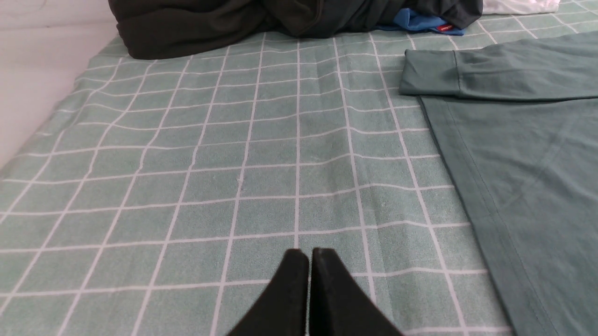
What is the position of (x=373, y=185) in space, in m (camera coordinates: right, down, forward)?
(0.056, 0.010, 0.328)

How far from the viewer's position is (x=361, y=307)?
8.4 centimetres

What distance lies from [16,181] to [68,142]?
0.060 meters

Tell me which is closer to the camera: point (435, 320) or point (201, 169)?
point (435, 320)

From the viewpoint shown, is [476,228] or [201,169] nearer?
[476,228]

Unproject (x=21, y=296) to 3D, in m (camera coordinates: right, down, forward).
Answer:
(-0.186, 0.082, 0.281)

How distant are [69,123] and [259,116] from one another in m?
0.200

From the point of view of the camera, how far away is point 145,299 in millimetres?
271

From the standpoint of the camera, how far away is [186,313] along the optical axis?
26.0cm

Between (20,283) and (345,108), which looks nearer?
(20,283)

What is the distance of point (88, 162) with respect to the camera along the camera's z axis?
39.2cm

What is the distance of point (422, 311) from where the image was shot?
9.60 inches

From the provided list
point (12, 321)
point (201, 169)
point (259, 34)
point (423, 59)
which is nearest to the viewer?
point (12, 321)

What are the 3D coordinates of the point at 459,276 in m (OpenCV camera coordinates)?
(0.097, 0.064, 0.261)

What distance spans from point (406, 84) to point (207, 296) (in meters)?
0.287

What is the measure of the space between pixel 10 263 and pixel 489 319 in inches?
12.70

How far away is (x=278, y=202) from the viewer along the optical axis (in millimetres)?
328

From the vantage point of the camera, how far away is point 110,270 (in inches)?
11.48

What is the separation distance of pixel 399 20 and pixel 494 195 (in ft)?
1.035

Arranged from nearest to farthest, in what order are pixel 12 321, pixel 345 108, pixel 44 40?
1. pixel 12 321
2. pixel 345 108
3. pixel 44 40

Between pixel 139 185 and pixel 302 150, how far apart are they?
0.142 metres

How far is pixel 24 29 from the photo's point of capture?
76.5cm

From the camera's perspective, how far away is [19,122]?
1.649 feet
